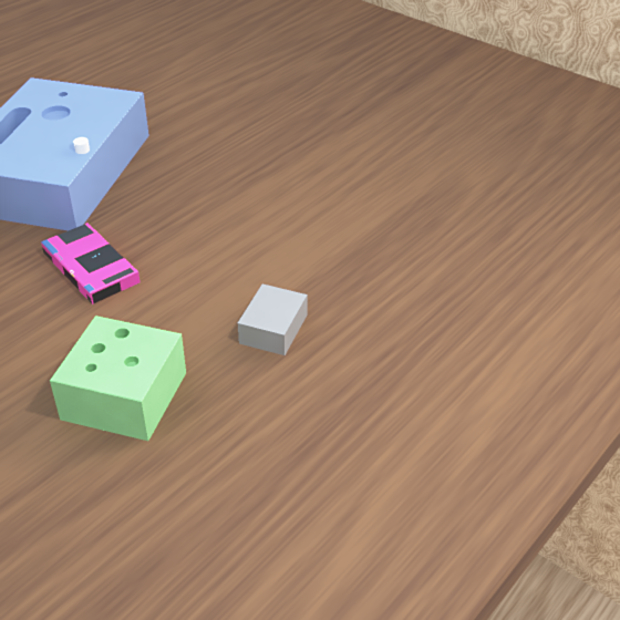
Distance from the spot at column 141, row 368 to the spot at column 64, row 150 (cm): 26 centimetres
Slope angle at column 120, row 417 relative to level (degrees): 90 degrees
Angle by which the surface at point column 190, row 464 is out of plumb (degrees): 90 degrees
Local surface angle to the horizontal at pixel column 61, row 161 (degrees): 0 degrees
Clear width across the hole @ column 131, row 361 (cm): 1 centimetre
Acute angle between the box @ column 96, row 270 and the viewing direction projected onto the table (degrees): 39 degrees
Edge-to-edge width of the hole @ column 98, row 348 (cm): 1 centimetre
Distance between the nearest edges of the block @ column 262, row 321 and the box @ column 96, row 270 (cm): 9 centimetres
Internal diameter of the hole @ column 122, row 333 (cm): 1 centimetre
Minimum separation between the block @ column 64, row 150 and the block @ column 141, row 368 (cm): 15 centimetres
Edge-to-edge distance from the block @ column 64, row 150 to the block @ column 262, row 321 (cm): 17 centimetres
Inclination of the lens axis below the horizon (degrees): 42 degrees
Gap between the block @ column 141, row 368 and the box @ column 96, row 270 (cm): 5 centimetres
